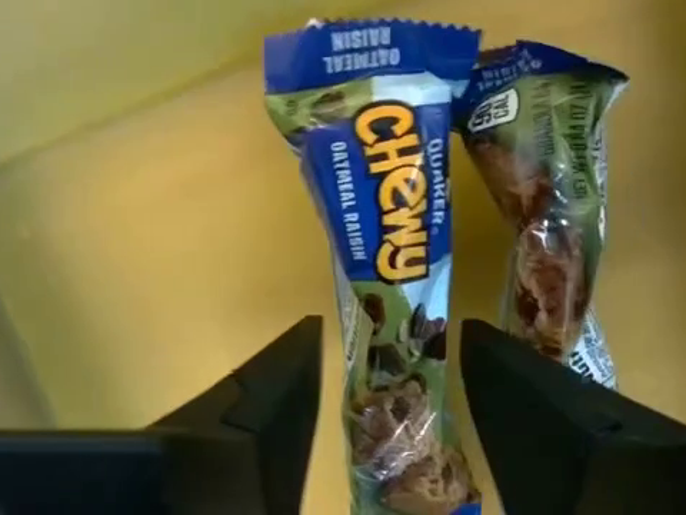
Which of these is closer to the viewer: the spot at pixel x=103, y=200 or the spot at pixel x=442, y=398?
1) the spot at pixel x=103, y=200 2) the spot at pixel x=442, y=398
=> 2
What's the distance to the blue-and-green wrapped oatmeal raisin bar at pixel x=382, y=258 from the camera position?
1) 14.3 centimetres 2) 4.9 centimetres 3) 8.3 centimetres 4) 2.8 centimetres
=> 3
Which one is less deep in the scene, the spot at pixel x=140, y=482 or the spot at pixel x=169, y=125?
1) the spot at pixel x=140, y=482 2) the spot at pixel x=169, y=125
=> 1
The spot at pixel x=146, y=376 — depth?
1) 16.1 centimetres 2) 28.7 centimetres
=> 1
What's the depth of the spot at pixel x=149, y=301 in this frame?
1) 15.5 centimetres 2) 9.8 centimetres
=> 1
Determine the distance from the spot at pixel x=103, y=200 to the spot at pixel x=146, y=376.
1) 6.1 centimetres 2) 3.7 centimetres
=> 1
